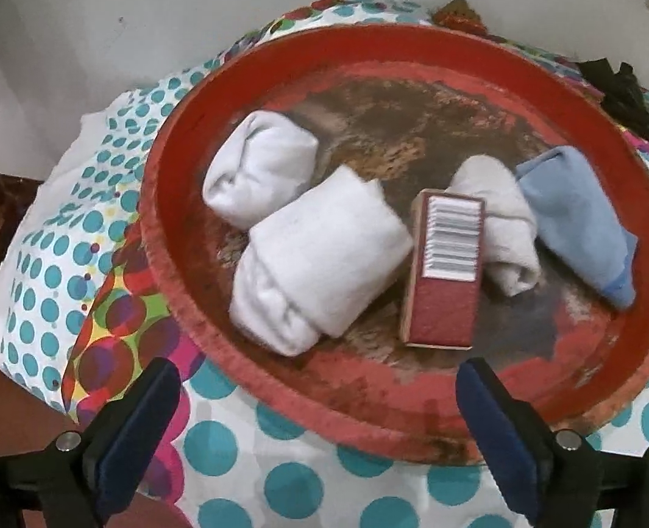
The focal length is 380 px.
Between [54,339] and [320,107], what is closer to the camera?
[320,107]

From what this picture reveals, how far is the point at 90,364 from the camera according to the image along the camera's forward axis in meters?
0.160

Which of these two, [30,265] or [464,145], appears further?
[30,265]

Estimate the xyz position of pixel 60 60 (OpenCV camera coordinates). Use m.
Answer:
(-0.526, -0.407, 0.529)

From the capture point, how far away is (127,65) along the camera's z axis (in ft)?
1.734

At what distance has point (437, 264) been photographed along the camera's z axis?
5.46 inches

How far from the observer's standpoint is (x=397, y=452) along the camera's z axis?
0.350ft

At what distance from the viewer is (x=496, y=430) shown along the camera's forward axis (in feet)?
0.261

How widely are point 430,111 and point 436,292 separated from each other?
7.03 inches

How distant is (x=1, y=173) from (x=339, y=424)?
157.9 centimetres

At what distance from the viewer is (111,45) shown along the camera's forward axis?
0.493 m

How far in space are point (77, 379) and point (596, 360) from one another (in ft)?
0.882

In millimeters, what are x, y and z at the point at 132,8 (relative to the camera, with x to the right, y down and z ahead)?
(-297, -397, 427)

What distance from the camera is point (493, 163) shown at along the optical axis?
0.179 metres

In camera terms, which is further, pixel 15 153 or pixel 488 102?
pixel 15 153

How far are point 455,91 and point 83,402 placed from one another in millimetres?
337

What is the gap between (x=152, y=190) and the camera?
0.550ft

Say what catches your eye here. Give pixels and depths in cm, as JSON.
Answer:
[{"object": "narrow red box", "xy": [444, 285], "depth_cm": 13.8}, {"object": "blue sock", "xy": [581, 224], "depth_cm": 16.5}]
